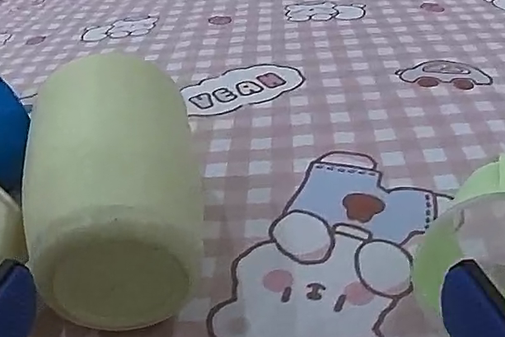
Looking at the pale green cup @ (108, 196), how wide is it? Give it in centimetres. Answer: 6.7 centimetres
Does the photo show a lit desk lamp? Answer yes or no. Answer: no
